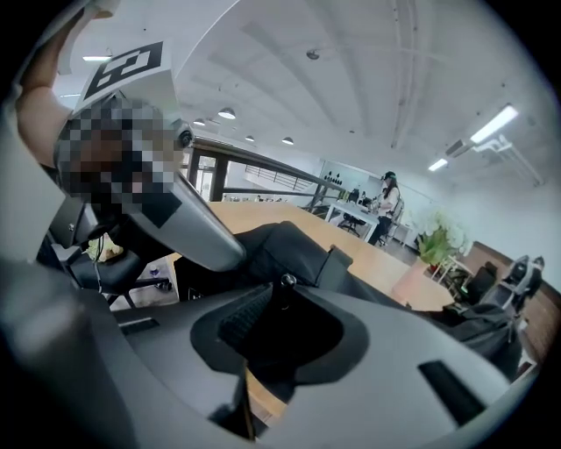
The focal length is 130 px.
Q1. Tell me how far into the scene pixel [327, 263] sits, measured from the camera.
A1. The depth is 12.0 centimeters.

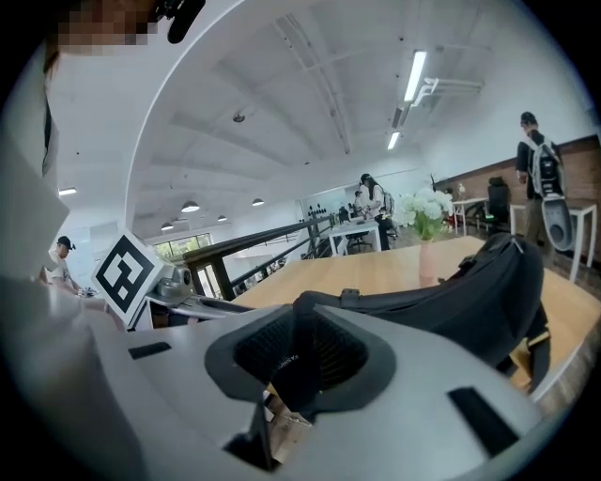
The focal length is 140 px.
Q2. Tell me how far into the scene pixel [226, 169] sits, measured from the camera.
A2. The depth is 415.5 centimeters.

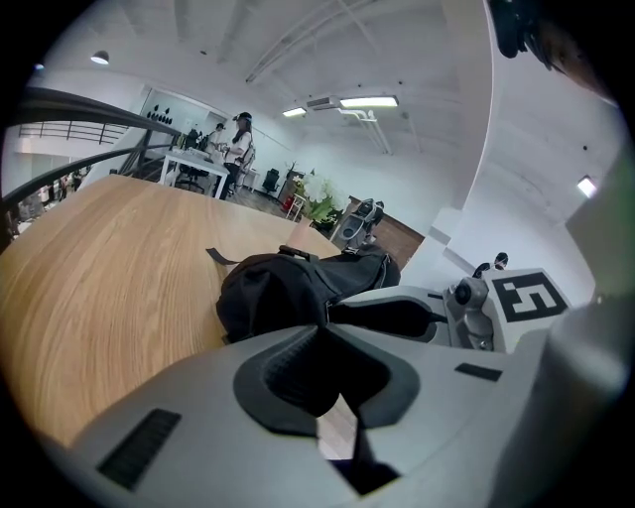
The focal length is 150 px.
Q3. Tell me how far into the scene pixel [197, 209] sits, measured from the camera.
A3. The depth is 42.4 centimeters.

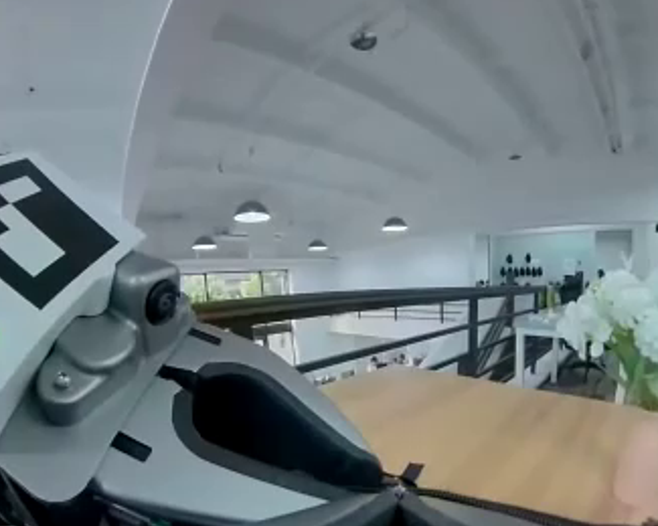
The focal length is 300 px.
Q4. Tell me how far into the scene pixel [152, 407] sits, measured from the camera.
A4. The depth is 9.6 centimeters.

